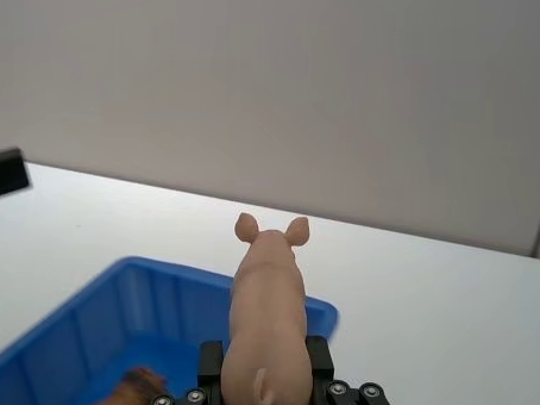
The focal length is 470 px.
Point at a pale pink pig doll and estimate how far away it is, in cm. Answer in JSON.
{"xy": [267, 378], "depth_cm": 14.2}
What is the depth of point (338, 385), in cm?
14.4
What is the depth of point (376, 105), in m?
0.503
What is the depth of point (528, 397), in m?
0.340
